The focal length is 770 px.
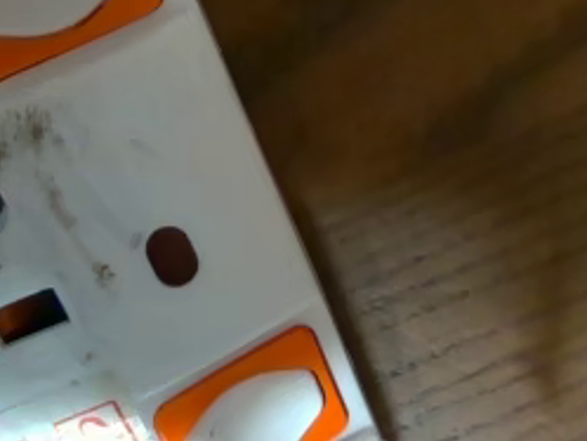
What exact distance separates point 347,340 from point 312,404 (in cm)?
2.3

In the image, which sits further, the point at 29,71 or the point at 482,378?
the point at 482,378

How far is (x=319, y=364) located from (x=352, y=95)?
0.04 metres

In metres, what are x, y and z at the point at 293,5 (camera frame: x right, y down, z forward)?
(0.000, -0.027, 0.097)

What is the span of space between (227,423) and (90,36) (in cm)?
4.5

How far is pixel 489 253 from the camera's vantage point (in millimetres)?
110

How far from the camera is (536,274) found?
0.367 ft

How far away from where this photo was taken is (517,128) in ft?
0.34

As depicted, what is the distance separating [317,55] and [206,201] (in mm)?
29

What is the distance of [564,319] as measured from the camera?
0.11m

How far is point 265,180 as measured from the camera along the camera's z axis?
0.08 metres

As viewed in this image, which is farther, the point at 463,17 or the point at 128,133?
the point at 463,17

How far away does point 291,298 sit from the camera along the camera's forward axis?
0.286ft

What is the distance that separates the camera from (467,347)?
0.11m

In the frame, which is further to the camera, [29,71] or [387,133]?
[387,133]

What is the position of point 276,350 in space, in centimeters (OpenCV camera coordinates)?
(-0.2, 1.5, 8.7)

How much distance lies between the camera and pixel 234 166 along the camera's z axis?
0.08 meters

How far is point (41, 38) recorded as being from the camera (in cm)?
7.3

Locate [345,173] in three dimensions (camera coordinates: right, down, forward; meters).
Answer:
(0.007, -0.006, 0.104)

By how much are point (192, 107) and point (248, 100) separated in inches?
0.85
